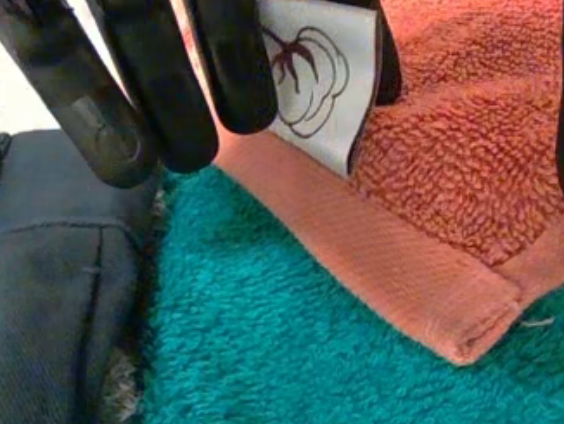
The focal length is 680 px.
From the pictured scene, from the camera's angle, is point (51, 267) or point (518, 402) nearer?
point (518, 402)

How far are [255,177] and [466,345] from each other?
67 millimetres

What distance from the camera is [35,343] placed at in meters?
0.121

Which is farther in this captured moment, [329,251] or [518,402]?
[329,251]

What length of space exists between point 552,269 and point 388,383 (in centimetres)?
3.3

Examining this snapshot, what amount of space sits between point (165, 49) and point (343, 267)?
53mm

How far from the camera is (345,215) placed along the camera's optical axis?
0.137m

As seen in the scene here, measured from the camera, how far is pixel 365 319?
4.86 inches

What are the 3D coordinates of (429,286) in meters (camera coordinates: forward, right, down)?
(0.117, 0.026, 0.013)

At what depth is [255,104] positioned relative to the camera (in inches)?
5.55

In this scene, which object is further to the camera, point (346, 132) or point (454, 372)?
point (346, 132)

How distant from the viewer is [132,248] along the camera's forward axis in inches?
5.95

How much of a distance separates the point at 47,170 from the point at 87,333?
55mm

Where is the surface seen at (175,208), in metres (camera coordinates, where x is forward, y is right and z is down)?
(0.168, -0.026, -0.001)

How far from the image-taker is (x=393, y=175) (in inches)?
5.28

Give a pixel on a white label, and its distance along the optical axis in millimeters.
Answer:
(314, 82), 143 millimeters

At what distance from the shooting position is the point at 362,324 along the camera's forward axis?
0.123 m

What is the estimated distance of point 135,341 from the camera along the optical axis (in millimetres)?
135
